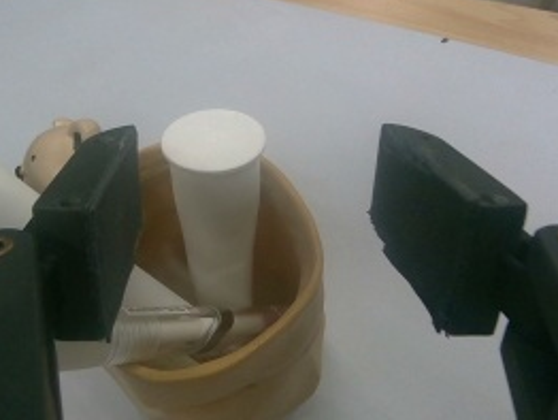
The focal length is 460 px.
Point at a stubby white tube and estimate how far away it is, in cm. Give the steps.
Position in the image: (214, 139)
Edge pixels: (176, 204), (256, 211)
Span in pixels = sqrt((256 - 176)^2 + (211 - 204)^2) = 80 px
True span ≈ 2.2 cm
Distance from the camera = focal length * true span / span in pixels = 460 * 2.2 / 80 = 12.7 cm
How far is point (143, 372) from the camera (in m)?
0.100
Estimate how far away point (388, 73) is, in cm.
28.5
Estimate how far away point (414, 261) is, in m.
0.090
